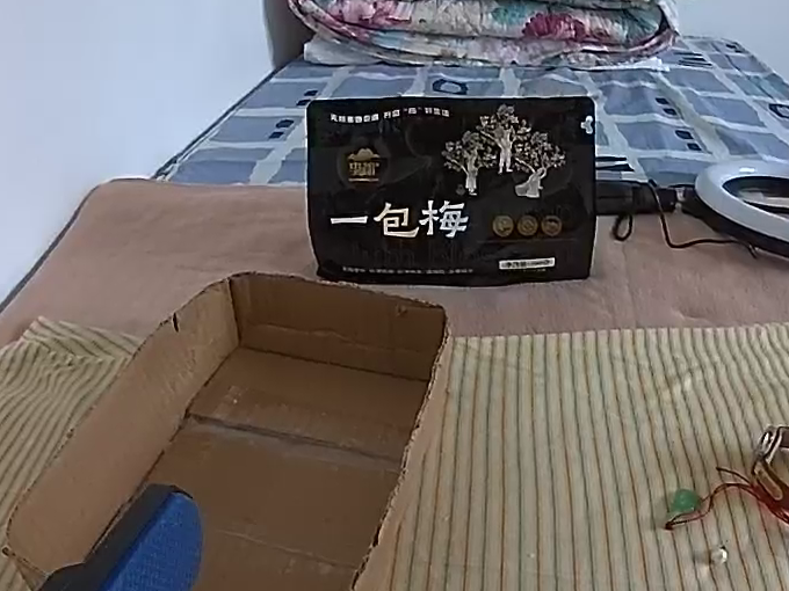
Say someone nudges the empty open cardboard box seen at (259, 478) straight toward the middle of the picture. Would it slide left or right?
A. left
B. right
B.
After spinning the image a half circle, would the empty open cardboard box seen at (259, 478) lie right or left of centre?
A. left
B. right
B.
